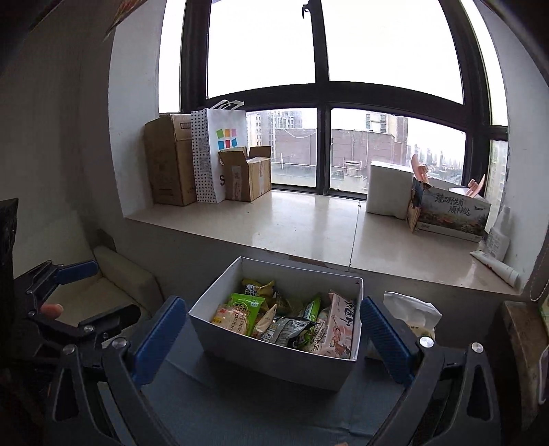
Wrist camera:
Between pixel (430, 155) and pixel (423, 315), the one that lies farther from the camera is pixel (430, 155).
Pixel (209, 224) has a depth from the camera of six hundred fifty-seven millimetres.
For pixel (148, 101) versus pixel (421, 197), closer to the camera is pixel (421, 197).
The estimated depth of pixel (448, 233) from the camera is five hundred thirty-five millimetres.
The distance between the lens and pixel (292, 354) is two hundred seventy-four millimetres.
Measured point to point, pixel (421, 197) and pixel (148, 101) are one thousand one hundred ninety millimetres apart.
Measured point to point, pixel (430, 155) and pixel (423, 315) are seven hundred fifty-nine millimetres apart.
